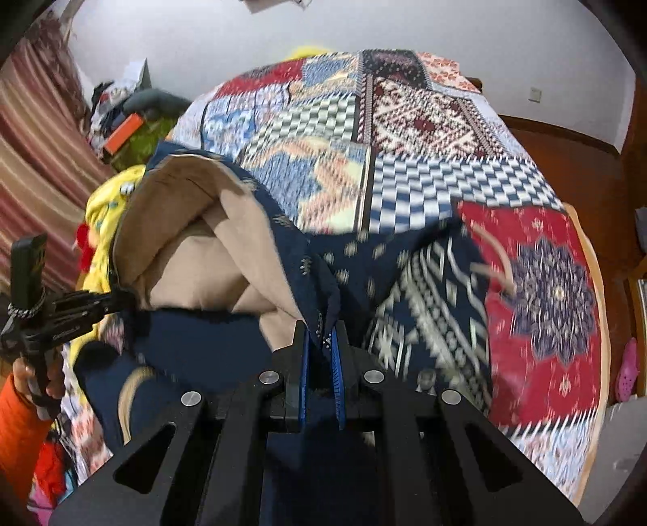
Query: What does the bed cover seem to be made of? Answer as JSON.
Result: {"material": "fabric"}
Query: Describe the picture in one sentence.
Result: A black two-jawed gripper reaches over a dark blue patterned garment with a beige lining, lying on a bed with a colourful patchwork cover, while another black gripper and an orange sleeve show at the left.
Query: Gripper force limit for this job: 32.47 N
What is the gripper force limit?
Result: 32.47 N
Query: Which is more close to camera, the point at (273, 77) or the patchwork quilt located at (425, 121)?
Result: the patchwork quilt located at (425, 121)
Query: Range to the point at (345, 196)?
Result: 23.9 centimetres
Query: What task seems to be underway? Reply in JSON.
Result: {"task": "handling or folding a garment on a bed"}
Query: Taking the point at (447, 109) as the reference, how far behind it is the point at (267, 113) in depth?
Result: 12.3 centimetres
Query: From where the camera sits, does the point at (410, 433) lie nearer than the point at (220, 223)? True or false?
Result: true
